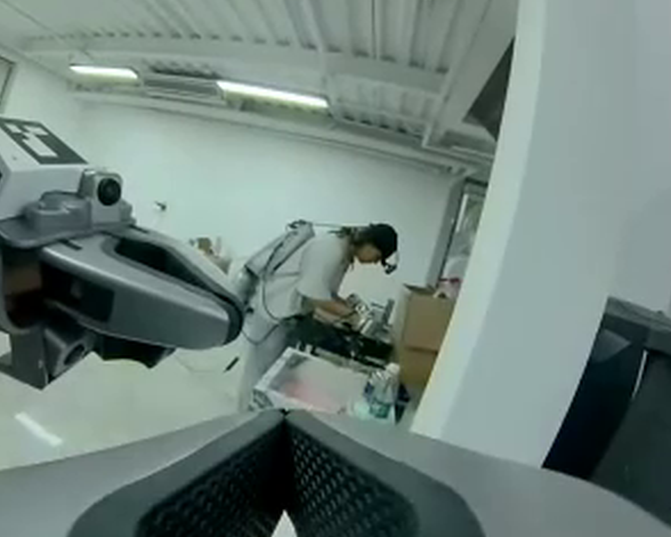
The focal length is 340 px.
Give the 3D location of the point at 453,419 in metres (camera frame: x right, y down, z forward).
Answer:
(0.232, 0.293, 0.645)

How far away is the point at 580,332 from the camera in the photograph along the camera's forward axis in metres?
0.61

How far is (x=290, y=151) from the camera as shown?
404.0cm

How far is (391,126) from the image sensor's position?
3.81 metres

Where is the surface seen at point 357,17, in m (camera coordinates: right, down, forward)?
(0.202, -1.800, 2.133)

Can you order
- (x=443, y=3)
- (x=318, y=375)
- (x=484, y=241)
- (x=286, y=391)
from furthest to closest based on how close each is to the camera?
(x=443, y=3), (x=318, y=375), (x=286, y=391), (x=484, y=241)

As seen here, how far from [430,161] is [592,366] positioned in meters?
3.24

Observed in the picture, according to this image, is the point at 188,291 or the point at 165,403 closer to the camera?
the point at 188,291

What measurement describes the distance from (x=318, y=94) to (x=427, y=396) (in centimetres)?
300.9

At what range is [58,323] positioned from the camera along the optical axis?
0.546 ft

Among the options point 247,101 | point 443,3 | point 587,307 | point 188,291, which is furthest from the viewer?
point 247,101

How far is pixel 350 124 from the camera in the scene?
386.1cm

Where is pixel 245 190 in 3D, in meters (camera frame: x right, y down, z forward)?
(-1.106, -0.958, 4.075)

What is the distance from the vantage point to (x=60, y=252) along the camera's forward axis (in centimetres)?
13.9

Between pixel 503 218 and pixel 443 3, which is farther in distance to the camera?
pixel 443 3

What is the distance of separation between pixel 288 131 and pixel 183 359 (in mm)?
2866

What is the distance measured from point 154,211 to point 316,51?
115.40 inches

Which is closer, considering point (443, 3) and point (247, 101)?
point (443, 3)

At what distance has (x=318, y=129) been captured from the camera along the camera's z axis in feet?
12.71

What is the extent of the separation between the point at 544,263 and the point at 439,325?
1.20 meters

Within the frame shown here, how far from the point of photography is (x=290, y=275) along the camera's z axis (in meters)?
1.95

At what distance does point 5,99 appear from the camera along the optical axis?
2899 millimetres

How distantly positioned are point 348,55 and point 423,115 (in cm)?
107.9
